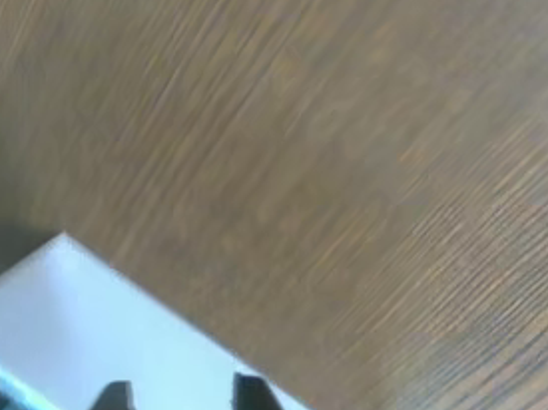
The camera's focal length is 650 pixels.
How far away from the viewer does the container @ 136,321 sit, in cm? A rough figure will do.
about 29 cm
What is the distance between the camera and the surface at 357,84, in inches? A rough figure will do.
about 10 in
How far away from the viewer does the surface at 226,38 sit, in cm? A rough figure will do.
about 27 cm
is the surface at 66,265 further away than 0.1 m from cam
yes
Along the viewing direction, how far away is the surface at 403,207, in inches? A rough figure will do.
about 11 in
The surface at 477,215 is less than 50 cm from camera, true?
yes
